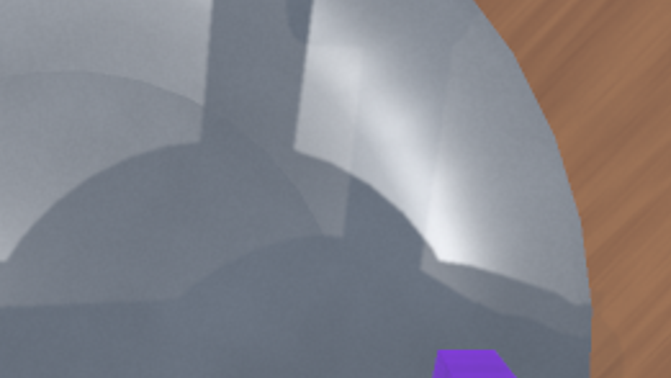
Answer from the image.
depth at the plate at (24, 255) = 5.0 inches.
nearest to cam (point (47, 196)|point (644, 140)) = Point (47, 196).
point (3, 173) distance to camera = 4.9 inches.
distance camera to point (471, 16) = 5.2 inches.
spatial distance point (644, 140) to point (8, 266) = 5.2 inches.
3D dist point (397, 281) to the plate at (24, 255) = 2.8 inches.
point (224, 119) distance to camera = 5.4 inches.
